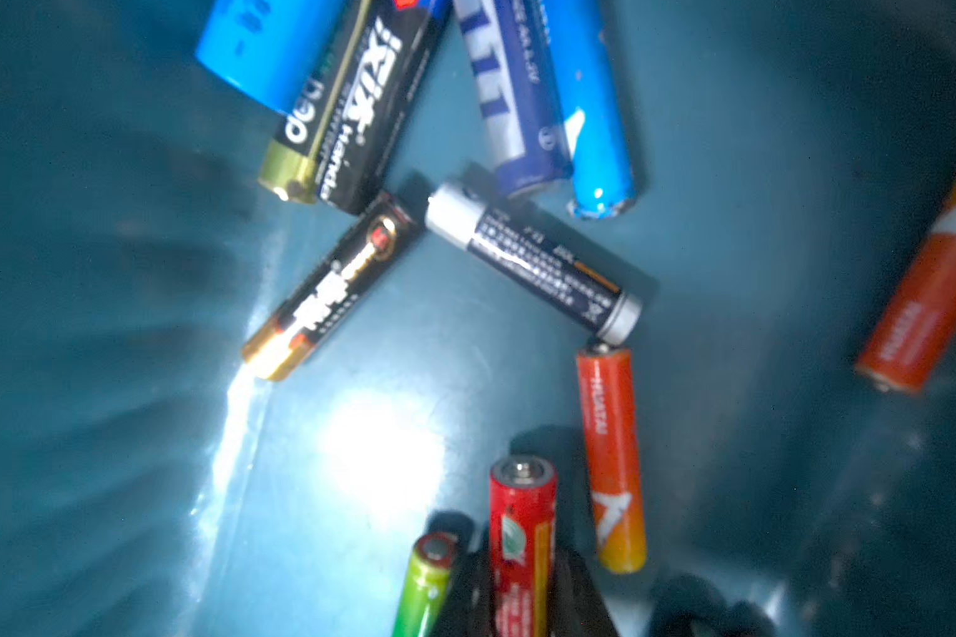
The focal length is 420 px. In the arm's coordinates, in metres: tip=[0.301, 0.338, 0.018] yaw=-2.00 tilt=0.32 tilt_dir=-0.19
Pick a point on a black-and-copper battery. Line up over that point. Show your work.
Black-and-copper battery: pixel (376, 240)
Spot straight below the gripper: (523, 582)
Gap right in the image ≈ -0.028 m
Gap up in the image ≈ 0.069 m
Image right, in the arm's axes = (cos(yaw), sin(yaw)) = (cos(-2.00), sin(-2.00)) = (-0.416, -0.909)
Image up, in the arm's axes = (-sin(yaw), cos(yaw)) = (0.909, -0.416)
Move = gap right × image right + gap up × image up = -0.028 × (-0.416, -0.909) + 0.069 × (0.909, -0.416) = (0.074, -0.003) m
Goal = tip + move = (0.301, 0.338) + (0.074, -0.003) = (0.375, 0.335) m
Length of the move = √(0.074² + (-0.003)²) = 0.074 m
Lined up to begin with (within 0.02 m)? 0.074 ≥ 0.02, so no
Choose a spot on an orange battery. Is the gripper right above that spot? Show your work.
Orange battery: pixel (606, 365)
Spot straight below the gripper: (523, 582)
Gap right in the image ≈ 0.015 m
Gap up in the image ≈ 0.049 m
Image right, in the arm's axes = (cos(yaw), sin(yaw)) = (cos(-2.00), sin(-2.00)) = (-0.416, -0.909)
Image up, in the arm's axes = (-sin(yaw), cos(yaw)) = (0.909, -0.416)
Move = gap right × image right + gap up × image up = 0.015 × (-0.416, -0.909) + 0.049 × (0.909, -0.416) = (0.038, -0.034) m
Goal = tip + move = (0.301, 0.338) + (0.038, -0.034) = (0.339, 0.304) m
Length of the move = √(0.038² + (-0.034)²) = 0.051 m
Lined up (within 0.02 m)? 0.051 ≥ 0.02, so no
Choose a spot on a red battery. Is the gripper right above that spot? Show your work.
Red battery: pixel (522, 476)
Spot straight below the gripper: (523, 582)
Gap right in the image ≈ 0.000 m
Gap up in the image ≈ 0.030 m
Image right, in the arm's axes = (cos(yaw), sin(yaw)) = (cos(-2.00), sin(-2.00)) = (-0.416, -0.909)
Image up, in the arm's axes = (-sin(yaw), cos(yaw)) = (0.909, -0.416)
Move = gap right × image right + gap up × image up = 0.000 × (-0.416, -0.909) + 0.030 × (0.909, -0.416) = (0.027, -0.012) m
Goal = tip + move = (0.301, 0.338) + (0.027, -0.012) = (0.328, 0.326) m
Length of the move = √(0.027² + (-0.012)²) = 0.030 m
Lined up (within 0.02 m)? 0.030 ≥ 0.02, so no
